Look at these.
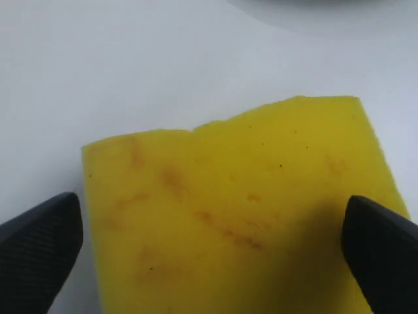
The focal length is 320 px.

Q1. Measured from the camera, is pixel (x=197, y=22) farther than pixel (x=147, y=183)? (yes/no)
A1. Yes

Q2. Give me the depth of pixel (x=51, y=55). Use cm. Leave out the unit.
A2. 21.2

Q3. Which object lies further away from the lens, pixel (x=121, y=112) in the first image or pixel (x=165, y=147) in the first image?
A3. pixel (x=121, y=112) in the first image

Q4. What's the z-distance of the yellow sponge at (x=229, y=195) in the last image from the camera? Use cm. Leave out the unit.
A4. 12.8

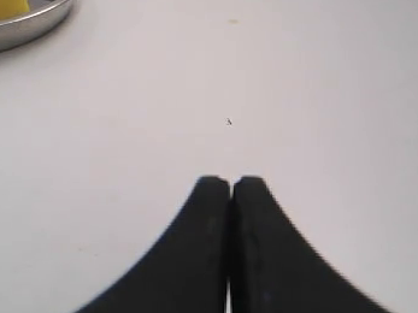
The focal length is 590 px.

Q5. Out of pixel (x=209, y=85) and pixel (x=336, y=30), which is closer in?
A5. pixel (x=209, y=85)

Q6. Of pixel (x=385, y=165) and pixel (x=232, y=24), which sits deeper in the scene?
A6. pixel (x=232, y=24)

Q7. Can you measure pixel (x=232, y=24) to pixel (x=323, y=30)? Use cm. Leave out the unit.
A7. 8.5

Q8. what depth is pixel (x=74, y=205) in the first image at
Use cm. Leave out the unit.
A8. 11.6

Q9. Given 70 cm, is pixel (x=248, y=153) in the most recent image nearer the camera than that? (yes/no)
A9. Yes

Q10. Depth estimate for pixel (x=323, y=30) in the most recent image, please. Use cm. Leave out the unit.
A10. 54.5

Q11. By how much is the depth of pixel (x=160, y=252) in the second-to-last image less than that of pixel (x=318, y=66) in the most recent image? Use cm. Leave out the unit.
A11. 37.1

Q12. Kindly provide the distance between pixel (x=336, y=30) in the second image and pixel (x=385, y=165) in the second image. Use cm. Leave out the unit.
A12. 19.0

